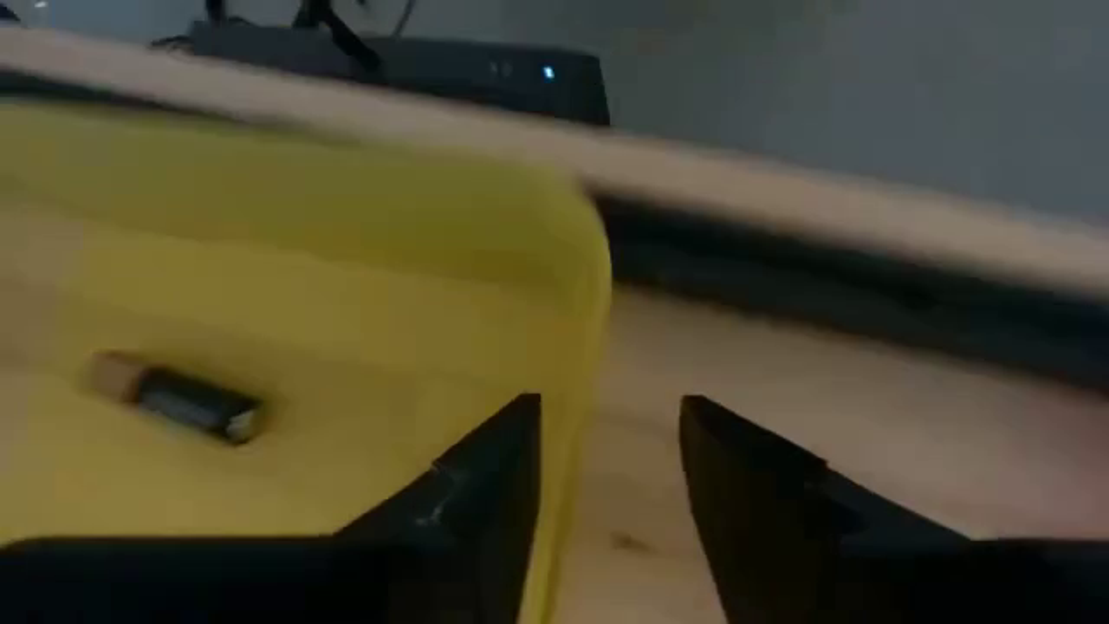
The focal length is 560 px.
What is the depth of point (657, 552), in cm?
14.2
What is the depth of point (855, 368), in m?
0.142
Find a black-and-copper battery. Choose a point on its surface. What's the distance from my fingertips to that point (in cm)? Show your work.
Where the fingertips would meet: pixel (614, 411), depth ≈ 10.9 cm
Black-and-copper battery: pixel (136, 382), depth ≈ 15.9 cm
Ahead = object depth - fingertip depth = 15.9 - 10.9 = 5.0 cm
Right of the fingertips ≈ -13.1 cm
Down from the fingertips ≈ 0.0 cm
Straight-line distance = √(ahead² + right² + down²) = √(5.0² + (-13.1)² + 0.0²) = 14.0 cm
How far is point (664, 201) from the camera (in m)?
0.143
